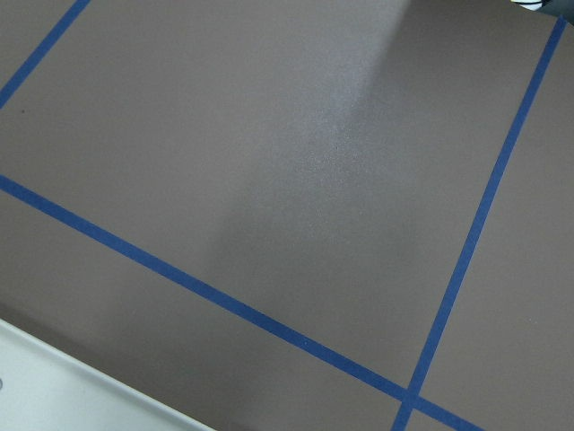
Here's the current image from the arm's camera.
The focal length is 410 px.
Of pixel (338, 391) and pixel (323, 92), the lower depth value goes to pixel (338, 391).
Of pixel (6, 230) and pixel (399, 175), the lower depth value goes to pixel (6, 230).
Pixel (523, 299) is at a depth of thirty-five centimetres.
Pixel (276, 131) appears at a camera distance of thirty-six centimetres.
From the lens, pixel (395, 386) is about thirty-two centimetres away.
